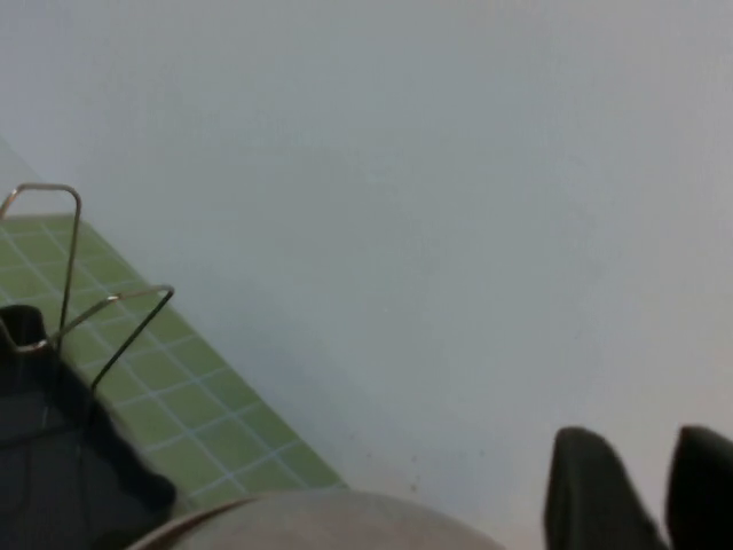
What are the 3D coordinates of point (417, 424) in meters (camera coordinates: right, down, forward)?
(0.038, 0.097, 0.502)

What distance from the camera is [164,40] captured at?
55.8cm

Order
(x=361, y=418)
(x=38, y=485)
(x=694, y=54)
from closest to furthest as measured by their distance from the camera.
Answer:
(x=694, y=54) → (x=38, y=485) → (x=361, y=418)

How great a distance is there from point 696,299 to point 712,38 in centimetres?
12.8

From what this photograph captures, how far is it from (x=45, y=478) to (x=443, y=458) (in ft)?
0.851

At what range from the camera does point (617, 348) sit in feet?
1.300

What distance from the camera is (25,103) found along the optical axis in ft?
2.312

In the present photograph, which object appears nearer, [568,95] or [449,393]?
[568,95]

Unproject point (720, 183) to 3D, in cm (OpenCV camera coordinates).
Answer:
(17.4, -5.2, 34.3)

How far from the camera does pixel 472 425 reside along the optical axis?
1.546 feet

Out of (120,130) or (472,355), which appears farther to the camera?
(120,130)

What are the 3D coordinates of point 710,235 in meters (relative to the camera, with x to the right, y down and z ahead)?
(0.174, -0.027, 0.352)

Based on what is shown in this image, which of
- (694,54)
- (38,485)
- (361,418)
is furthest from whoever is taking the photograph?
(361,418)

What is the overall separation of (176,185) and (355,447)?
27.1 centimetres

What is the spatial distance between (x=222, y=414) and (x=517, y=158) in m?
0.288

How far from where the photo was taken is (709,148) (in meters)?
0.341

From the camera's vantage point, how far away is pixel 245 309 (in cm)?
58.4

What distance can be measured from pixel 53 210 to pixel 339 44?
38.4cm

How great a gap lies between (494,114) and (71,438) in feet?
1.105

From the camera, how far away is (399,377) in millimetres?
502

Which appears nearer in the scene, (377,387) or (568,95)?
(568,95)

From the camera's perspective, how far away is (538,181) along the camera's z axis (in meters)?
0.395

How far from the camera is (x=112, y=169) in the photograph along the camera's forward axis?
25.47 inches
